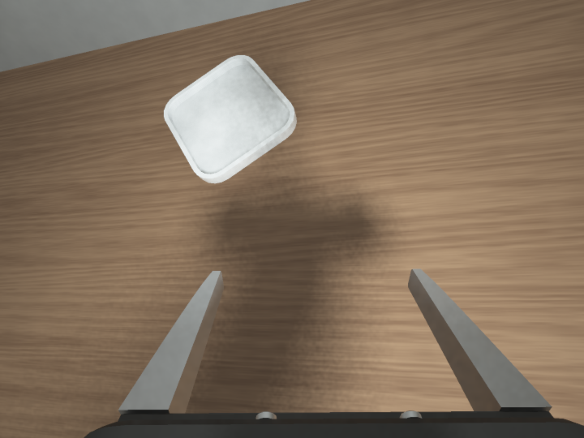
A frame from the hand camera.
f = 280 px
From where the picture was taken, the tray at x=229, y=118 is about 15.4 inches away.
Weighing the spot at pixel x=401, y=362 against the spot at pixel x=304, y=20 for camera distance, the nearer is the spot at pixel x=401, y=362.
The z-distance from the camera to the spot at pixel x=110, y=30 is 31.6 inches.
